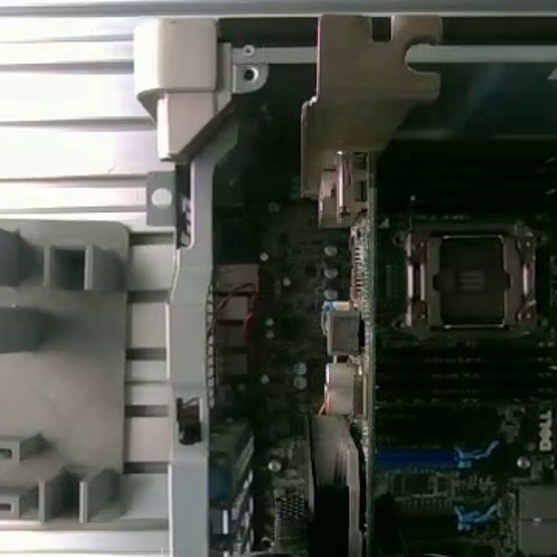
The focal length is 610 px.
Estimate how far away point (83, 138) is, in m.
0.424
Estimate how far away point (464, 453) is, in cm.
39.2
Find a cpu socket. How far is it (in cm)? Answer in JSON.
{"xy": [472, 270], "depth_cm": 40.0}
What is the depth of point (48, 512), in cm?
38.5
